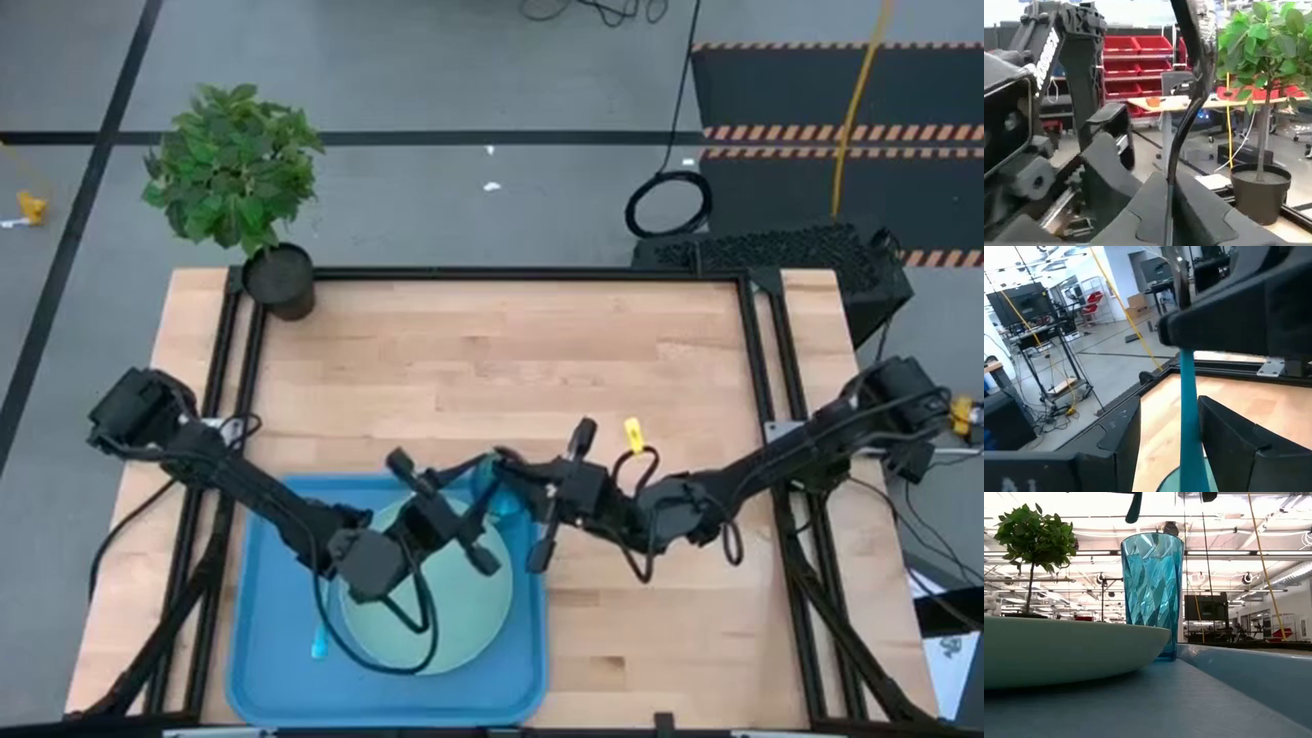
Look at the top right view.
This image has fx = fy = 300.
depth from camera for the spot at 1302,16

1.5ft.

What distance is the spot at 1285,148 from the camera at?

12.1ft.

Depth-wise, how much farther is the spot at 1297,138 than the spot at 1164,156?

2.2ft.

What's the camera depth reading for the spot at 1047,12?

1.1ft.

Depth of the spot at 1113,37 from the viewer?

14.0ft.

Tell me how far into the scene the spot at 1249,170 sits, measured from the camera.

2.1ft.

How long would a straight line from the spot at 1302,16 to the spot at 1164,156 be?

9.2ft.

